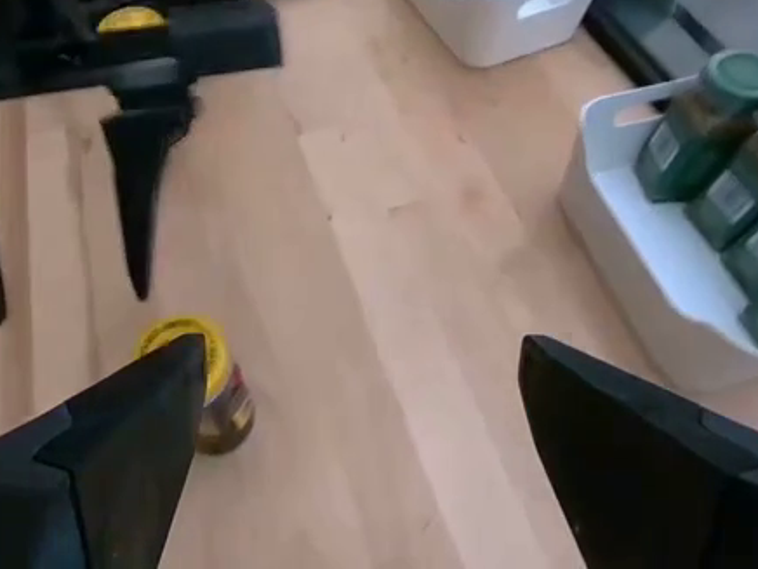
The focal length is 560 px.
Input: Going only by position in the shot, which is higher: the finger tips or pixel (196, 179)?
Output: pixel (196, 179)
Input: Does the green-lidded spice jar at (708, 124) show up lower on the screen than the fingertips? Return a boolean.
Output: false
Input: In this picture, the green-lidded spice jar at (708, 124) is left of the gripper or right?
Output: right
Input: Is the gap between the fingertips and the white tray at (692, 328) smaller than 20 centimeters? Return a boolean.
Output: false
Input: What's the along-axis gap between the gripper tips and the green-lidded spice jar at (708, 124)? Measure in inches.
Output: 10.8 inches
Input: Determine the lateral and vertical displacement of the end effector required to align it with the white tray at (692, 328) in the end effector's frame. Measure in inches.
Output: right 8.2 inches, down 3.7 inches
